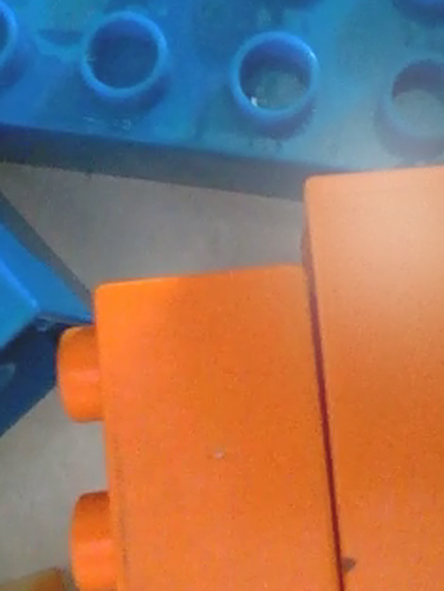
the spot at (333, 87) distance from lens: 7.8 cm
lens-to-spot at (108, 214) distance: 10.0 cm
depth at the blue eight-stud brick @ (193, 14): 8.0 cm
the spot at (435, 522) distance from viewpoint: 6.3 cm
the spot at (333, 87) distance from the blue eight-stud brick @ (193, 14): 1.7 cm
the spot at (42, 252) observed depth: 9.2 cm
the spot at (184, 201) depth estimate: 9.9 cm
